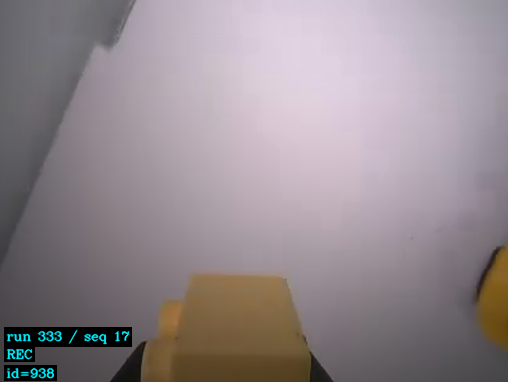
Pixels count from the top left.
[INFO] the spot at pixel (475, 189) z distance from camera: 22.3 cm
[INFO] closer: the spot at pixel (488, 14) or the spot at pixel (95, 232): the spot at pixel (488, 14)
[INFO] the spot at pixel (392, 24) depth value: 26.0 cm
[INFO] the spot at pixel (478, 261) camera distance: 21.7 cm
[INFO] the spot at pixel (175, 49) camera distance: 35.2 cm
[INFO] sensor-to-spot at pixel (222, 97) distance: 31.7 cm
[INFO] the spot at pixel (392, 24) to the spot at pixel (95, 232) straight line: 25.6 cm
